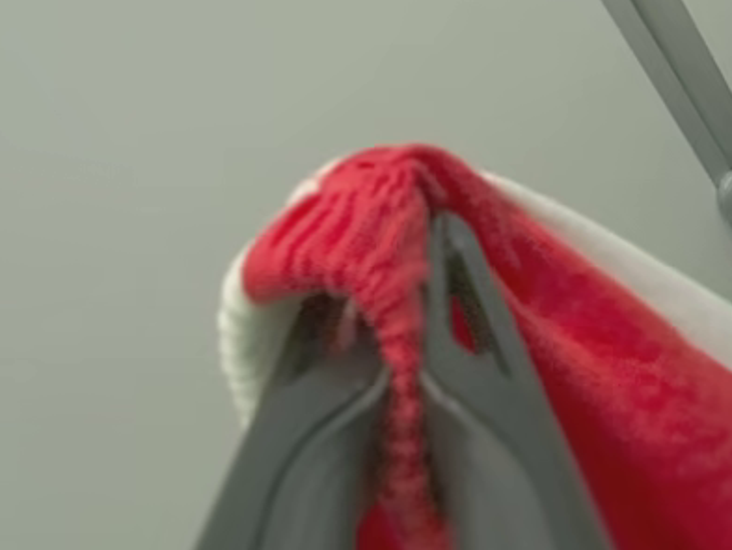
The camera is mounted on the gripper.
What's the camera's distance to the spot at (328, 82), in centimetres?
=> 58.9 centimetres
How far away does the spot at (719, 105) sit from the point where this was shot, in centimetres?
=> 82.0 centimetres
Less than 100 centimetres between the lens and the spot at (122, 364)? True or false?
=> True
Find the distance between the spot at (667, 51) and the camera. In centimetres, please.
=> 77.7 centimetres
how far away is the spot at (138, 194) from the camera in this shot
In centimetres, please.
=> 52.4 centimetres
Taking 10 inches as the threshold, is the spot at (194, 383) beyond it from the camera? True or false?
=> True
